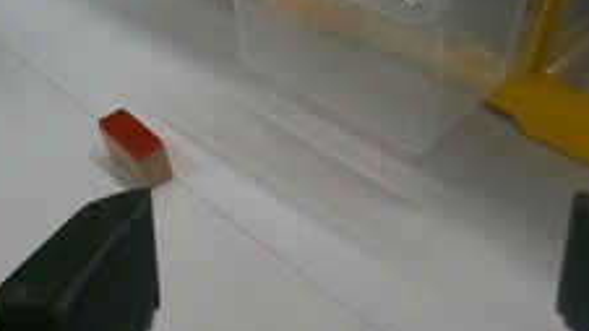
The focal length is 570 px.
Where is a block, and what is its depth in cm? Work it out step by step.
Pixel: (136, 149)
Opposite edges: (106, 119), (165, 178)
Span in the image = sqrt((165 - 106)**2 + (178 - 119)**2) = 83 px
Physical span ~ 4.0 cm
Depth = focal length * physical span / span in the image = 570 * 4.0 / 83 = 27.5 cm
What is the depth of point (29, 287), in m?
0.067
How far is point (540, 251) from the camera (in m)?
0.234
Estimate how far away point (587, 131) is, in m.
0.255
